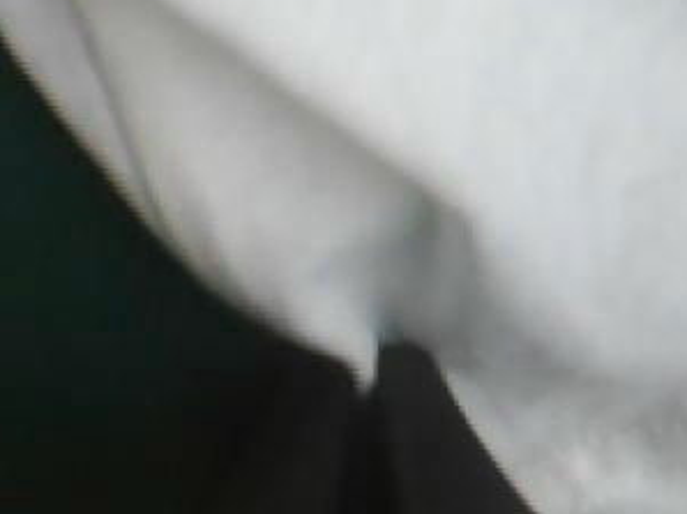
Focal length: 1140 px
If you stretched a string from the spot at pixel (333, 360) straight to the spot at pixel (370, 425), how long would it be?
My estimate is 0.9 cm.
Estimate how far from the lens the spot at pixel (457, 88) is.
Approximately 10.0 cm.
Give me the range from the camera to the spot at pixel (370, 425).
Around 10.5 cm.
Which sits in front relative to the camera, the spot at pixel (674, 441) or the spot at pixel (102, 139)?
Closer: the spot at pixel (102, 139)
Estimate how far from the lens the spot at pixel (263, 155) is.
10.1 cm from the camera.
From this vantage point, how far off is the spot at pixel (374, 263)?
The spot at pixel (374, 263) sits about 11.0 cm away.
